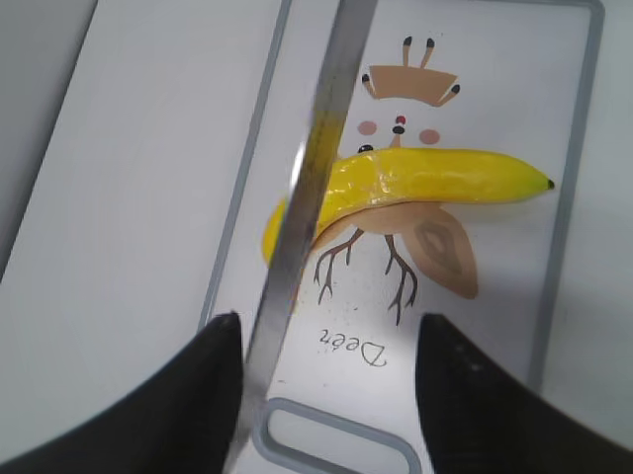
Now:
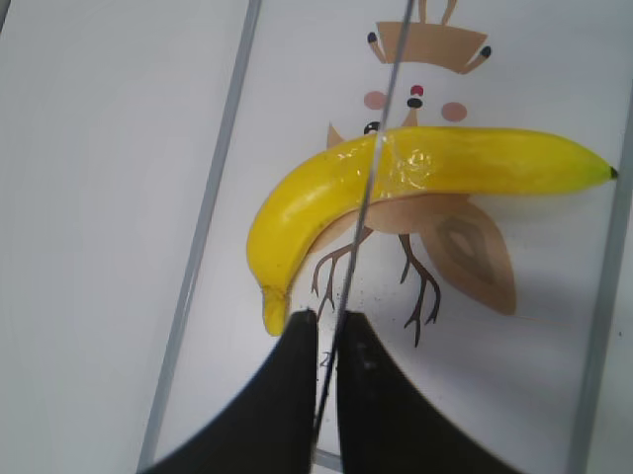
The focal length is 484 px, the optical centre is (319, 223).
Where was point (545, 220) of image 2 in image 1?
[501, 223]
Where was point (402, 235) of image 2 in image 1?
[387, 235]
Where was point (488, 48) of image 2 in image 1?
[457, 86]
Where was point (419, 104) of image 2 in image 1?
[402, 130]
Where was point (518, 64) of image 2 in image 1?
[481, 98]
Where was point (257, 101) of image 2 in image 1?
[273, 129]
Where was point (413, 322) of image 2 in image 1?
[395, 305]
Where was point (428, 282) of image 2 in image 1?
[408, 274]
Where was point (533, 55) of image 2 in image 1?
[493, 91]
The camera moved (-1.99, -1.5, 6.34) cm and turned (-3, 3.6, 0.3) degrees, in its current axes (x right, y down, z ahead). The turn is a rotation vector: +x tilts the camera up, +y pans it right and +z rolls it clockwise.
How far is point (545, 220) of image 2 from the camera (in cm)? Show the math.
In image 1: (501, 223)
Lens distortion: small
Without the rotation = (501, 223) rotated by (3, -3.6, -0.3) degrees = (467, 197)
Shift in x = 467 − 545 = -78 px
Pixels from centre = 467 − 319 = 148 px
Depth = (focal length × move right − pixels from centre × move ahead) ÷ shift = (484 × (-1.99) − 148 × 6.34) ÷ (-78) = (-963.16 − 938.32) ÷ (-78) = -1901.48 ÷ (-78) = 24.4 cm
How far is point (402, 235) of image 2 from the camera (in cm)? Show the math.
In image 1: (387, 235)
Lens distortion: small
Without the rotation = (387, 235) rotated by (3, -3.6, -0.3) degrees = (356, 209)
Shift in x = 356 − 402 = -46 px
Pixels from centre = 356 − 319 = 37 px
Depth = (focal length × move right − pixels from centre × move ahead) ÷ shift = (484 × (-1.99) − 37 × 6.34) ÷ (-46) = (-963.16 − 234.58) ÷ (-46) = -1197.74 ÷ (-46) = 26.0 cm
